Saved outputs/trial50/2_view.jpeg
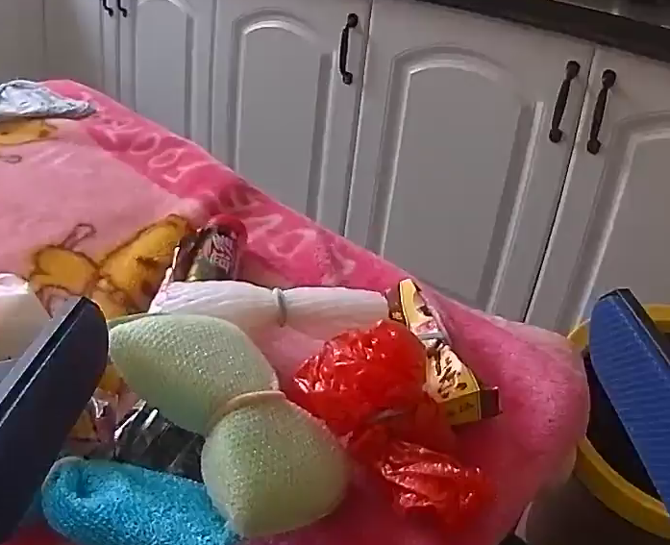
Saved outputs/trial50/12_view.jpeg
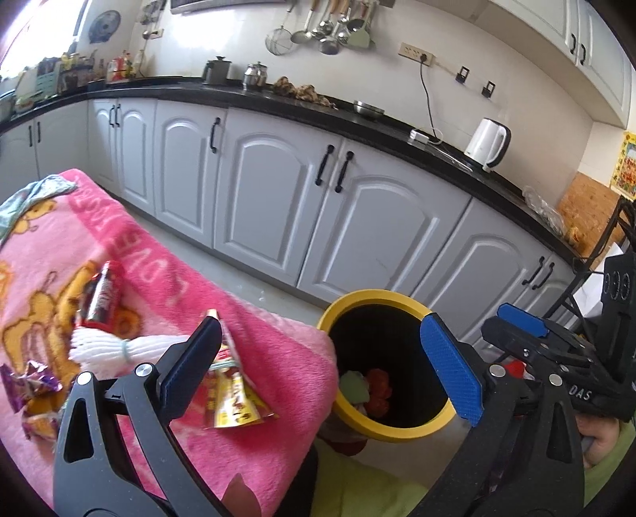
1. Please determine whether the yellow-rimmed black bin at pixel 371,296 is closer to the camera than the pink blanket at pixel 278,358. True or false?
False.
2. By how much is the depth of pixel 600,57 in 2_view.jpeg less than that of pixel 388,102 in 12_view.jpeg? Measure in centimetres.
21.4
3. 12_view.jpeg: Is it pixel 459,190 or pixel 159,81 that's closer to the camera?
pixel 459,190
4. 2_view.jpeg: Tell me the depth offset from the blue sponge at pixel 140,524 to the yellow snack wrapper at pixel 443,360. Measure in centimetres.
12.3
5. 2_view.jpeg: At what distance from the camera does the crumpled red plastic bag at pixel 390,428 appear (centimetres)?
28.1
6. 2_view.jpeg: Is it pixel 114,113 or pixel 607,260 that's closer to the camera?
pixel 114,113
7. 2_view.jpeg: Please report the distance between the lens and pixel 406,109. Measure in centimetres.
98.2
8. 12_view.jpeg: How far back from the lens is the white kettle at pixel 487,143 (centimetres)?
74.9
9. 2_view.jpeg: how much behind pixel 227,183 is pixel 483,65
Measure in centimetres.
32.5
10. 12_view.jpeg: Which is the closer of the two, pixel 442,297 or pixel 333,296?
pixel 442,297
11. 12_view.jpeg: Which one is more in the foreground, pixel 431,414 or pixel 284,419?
pixel 284,419
